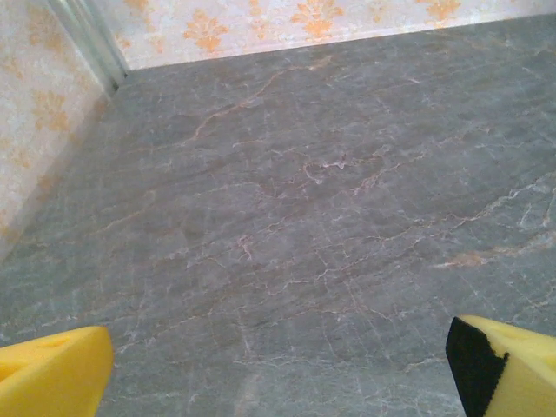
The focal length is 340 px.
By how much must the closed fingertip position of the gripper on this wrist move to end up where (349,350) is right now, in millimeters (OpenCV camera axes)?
(44, 49, 108)

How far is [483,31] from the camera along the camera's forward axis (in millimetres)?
378

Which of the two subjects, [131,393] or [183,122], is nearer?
[131,393]

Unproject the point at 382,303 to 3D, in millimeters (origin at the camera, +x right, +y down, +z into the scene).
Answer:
(69, 59, 214)

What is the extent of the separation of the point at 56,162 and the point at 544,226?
473 millimetres

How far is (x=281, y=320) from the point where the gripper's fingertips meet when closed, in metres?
0.133

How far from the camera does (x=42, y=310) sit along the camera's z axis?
26.3 cm

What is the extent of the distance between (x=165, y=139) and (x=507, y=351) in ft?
1.172

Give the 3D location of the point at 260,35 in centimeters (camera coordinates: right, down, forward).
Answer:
(-1.7, -22.1, 43.1)

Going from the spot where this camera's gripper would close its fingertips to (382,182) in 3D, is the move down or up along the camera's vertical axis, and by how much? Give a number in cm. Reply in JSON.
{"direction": "up", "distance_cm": 5.6}

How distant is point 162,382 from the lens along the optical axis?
0.211 metres

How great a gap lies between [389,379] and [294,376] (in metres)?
0.053

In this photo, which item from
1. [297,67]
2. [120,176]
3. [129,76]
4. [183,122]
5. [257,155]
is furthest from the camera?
[129,76]

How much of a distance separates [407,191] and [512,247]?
78 millimetres

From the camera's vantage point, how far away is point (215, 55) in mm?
459

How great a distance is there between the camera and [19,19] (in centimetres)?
36.3

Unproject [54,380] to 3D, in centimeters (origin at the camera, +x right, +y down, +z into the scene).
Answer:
(-4.7, 3.7, 7.2)

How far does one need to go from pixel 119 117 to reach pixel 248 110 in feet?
0.550

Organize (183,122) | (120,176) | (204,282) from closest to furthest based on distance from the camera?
1. (204,282)
2. (120,176)
3. (183,122)

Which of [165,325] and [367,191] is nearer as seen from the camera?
[165,325]

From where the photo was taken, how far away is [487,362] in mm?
77

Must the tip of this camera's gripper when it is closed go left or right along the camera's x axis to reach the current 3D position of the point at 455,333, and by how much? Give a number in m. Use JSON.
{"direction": "right", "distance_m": 0.047}

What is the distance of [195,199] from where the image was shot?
0.304m

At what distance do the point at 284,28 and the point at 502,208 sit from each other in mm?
325

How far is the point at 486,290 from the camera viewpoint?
207 mm

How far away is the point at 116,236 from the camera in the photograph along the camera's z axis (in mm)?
295

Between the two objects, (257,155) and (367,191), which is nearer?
(367,191)
